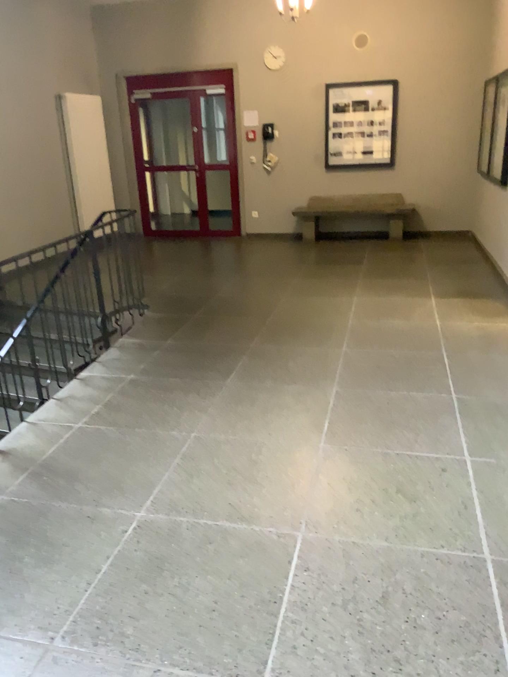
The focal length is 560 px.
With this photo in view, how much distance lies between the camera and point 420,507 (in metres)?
2.31

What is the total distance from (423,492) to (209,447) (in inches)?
41.8

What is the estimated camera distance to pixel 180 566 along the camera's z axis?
2.06 m

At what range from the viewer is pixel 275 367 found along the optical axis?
12.3ft

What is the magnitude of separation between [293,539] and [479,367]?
2.00m

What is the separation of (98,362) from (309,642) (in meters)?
2.69

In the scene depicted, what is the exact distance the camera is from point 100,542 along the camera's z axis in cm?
220

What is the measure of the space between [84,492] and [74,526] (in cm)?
24

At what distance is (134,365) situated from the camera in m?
3.90

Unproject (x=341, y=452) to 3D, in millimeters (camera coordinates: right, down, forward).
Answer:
(433, 594, 2750)

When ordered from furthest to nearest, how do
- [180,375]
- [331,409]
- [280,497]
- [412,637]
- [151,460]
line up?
[180,375] → [331,409] → [151,460] → [280,497] → [412,637]

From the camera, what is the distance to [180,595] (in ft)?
6.35

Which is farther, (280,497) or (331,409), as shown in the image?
(331,409)

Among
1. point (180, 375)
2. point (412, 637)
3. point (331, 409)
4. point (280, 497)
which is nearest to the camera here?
point (412, 637)

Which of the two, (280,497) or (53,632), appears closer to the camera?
(53,632)

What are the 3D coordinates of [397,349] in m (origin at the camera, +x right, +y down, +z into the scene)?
(1.02, 0.13, 3.96)

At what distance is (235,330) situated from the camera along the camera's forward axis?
446 cm

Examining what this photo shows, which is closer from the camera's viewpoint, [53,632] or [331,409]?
[53,632]

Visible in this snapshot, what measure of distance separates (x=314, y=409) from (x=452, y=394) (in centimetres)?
82

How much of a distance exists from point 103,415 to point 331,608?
5.99ft

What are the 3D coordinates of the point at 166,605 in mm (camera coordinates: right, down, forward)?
(-291, 927, 1894)

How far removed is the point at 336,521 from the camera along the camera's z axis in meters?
2.26

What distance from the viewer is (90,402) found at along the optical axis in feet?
11.1
